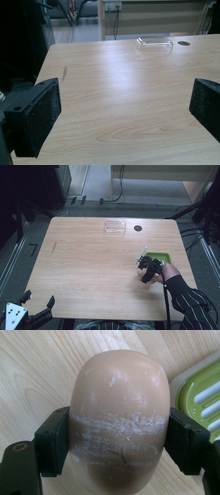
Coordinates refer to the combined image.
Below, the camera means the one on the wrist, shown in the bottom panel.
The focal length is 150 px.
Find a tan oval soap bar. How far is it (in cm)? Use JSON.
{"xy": [120, 415], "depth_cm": 7.4}
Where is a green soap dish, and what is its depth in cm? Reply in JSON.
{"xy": [216, 394], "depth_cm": 14.2}
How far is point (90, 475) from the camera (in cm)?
8.6
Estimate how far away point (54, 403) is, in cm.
14.0
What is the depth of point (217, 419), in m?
0.147
